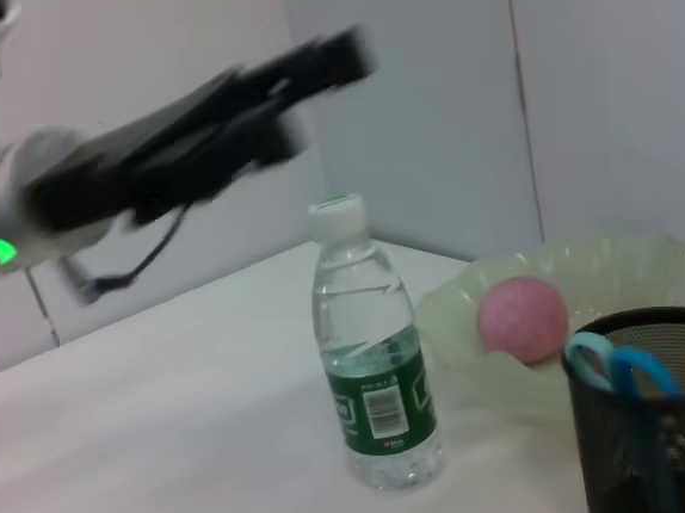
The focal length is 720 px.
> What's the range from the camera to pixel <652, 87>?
I'd estimate 50.7 cm.
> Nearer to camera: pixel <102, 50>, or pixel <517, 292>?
The closer one is pixel <517, 292>.
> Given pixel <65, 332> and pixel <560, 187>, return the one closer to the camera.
The nearer one is pixel <560, 187>.
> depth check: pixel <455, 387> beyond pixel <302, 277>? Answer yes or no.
no
